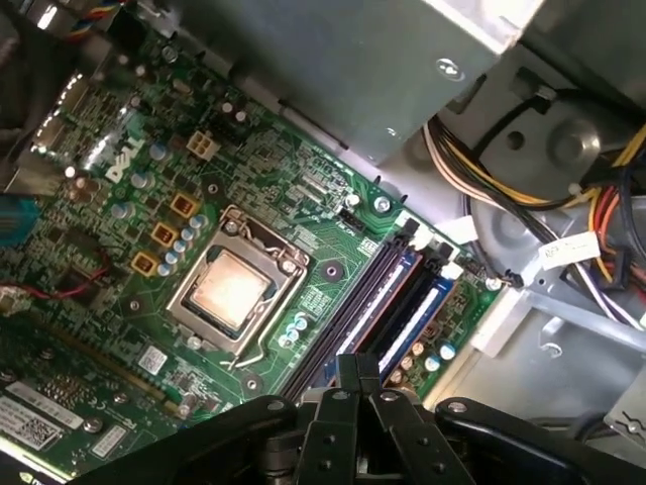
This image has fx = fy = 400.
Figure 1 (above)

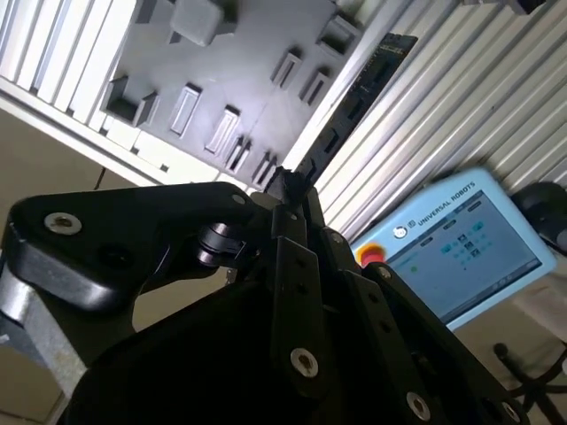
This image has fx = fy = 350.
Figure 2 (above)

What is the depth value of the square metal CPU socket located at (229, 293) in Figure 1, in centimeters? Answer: Approximately 20.6 centimetres.
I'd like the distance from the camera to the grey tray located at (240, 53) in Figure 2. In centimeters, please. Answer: Approximately 36.3 centimetres.
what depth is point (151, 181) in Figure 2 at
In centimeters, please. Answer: Approximately 44.0 centimetres.
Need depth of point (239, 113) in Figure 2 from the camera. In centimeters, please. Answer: Approximately 39.3 centimetres.
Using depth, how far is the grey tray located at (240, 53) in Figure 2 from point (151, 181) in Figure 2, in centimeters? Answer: Approximately 19.2 centimetres.
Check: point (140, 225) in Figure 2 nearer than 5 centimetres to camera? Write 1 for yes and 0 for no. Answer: 0
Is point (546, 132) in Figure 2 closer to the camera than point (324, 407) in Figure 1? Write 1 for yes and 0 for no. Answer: 0
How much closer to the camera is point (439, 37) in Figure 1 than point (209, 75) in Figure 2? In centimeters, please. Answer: 30.2 centimetres.
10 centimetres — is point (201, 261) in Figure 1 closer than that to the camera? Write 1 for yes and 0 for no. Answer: 0
